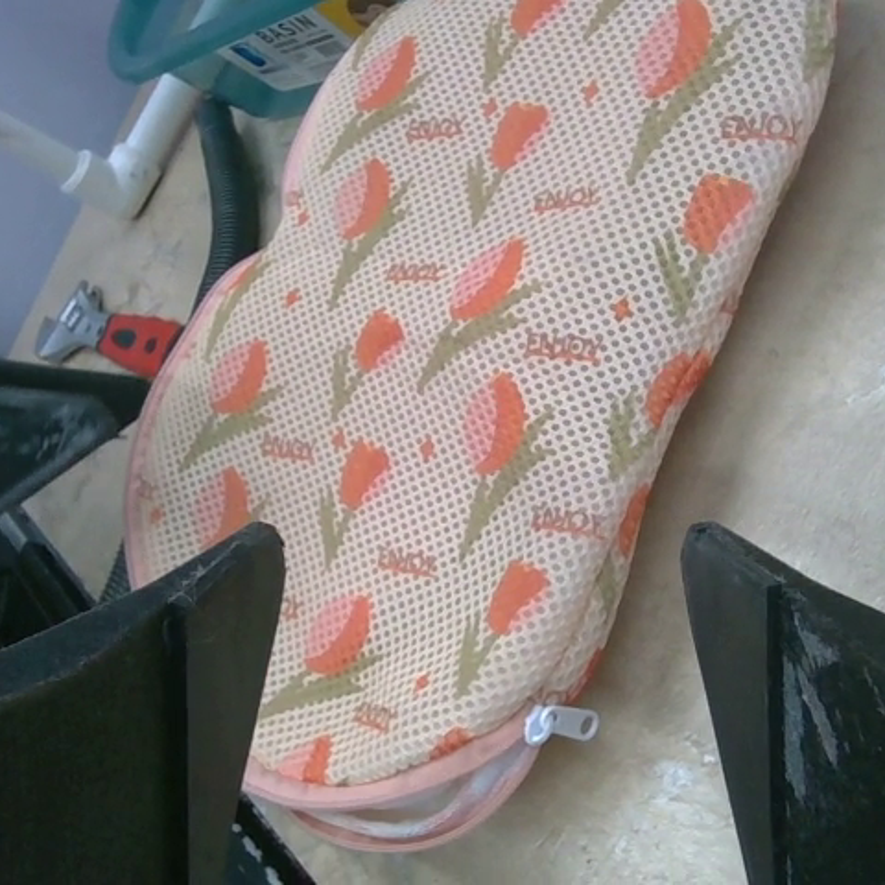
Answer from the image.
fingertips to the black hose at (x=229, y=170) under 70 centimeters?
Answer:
yep
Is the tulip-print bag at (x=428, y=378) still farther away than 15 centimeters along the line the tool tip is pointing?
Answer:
nope
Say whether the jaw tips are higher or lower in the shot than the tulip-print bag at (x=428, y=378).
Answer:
lower
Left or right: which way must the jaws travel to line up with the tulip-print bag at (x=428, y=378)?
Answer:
left
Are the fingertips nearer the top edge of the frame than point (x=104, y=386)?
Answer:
nope
